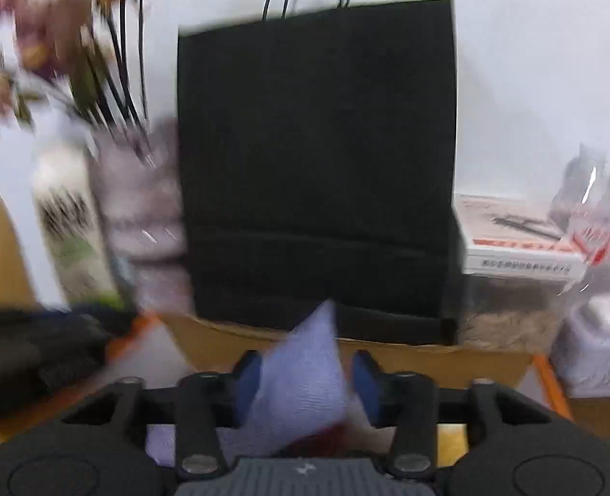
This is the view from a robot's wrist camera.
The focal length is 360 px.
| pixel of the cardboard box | (406, 358) |
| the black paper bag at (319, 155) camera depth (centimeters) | 28 |
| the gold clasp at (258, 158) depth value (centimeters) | no gold clasp in view |
